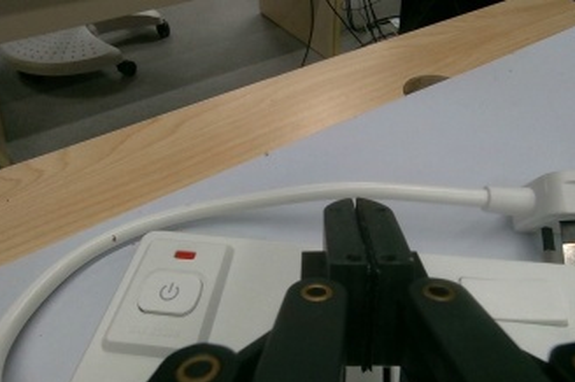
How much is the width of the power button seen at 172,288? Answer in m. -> Close to 0.018 meters.
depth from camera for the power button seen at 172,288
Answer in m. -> Somewhere near 0.114 meters.
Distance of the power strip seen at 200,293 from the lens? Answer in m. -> I'd say 0.114 meters.
